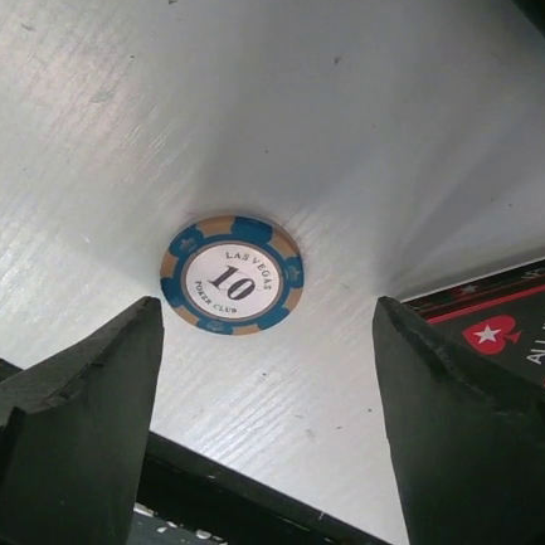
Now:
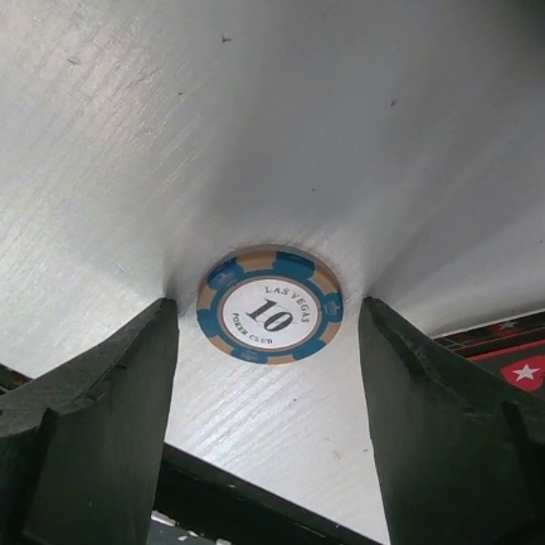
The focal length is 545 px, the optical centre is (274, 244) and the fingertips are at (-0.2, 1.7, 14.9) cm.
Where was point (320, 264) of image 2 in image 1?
[278, 228]
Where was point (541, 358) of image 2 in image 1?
[501, 318]
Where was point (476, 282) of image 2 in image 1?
[433, 244]
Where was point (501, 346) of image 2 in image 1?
[460, 307]
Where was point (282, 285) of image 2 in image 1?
[243, 250]
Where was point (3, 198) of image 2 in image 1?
out of view
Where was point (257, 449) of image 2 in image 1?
[230, 430]
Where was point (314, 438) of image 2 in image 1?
[286, 416]
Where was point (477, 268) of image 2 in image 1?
[433, 229]
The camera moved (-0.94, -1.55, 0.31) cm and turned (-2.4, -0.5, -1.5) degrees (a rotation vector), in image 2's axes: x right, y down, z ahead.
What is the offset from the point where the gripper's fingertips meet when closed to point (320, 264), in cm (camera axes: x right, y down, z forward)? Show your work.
In image 1: (278, 228)
Lens distortion: small
With the camera's turn undone = (278, 228) rotated by (2.4, 0.5, 1.5) degrees = (283, 205)
Parallax in y = 205 - 264 = -59 px
Pixels from centre = 205 - 244 = -39 px
Depth = (focal length * move down - pixels from centre * move ahead) / parallax = (545 * (-1.55) - (-39) * 0.31) / (-59) = (-844.75 - (-12.09)) / (-59) = -832.66 / (-59) = 14.1 cm
Right of the camera = (x - centre x) * depth / focal length = (320 - 274) * 14.1 / 545 = 1.2 cm
Down from the camera = (y - centre y) * depth / focal length = (264 - 244) * 14.1 / 545 = 0.5 cm
From the fingertips = (right, down, depth) - fingertips = (1.2, 0.5, 14.1) - (-0.2, 1.7, 14.9) = (1.4, -1.2, -0.8) cm
Between the fingers? maybe
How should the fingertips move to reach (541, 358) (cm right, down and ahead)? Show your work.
In image 1: (501, 318)
Lens distortion: small
With the camera's turn undone = (501, 318) rotated by (2.4, 0.5, 1.5) degrees = (504, 301)
Parallax in y = 301 - 358 = -57 px
Pixels from centre = 301 - 244 = 57 px
Depth = (focal length * move down - pixels from centre * move ahead) / parallax = (545 * (-1.55) - 57 * 0.31) / (-57) = (-844.75 - 17.67) / (-57) = -862.42 / (-57) = 15.1 cm
Right of the camera = (x - centre x) * depth / focal length = (541 - 274) * 15.1 / 545 = 7.4 cm
Down from the camera = (y - centre y) * depth / focal length = (358 - 244) * 15.1 / 545 = 3.2 cm
From the fingertips = (right, down, depth) - fingertips = (7.4, 3.2, 15.1) - (-0.2, 1.7, 14.9) = (7.6, 1.5, 0.2) cm
Between the fingers? no
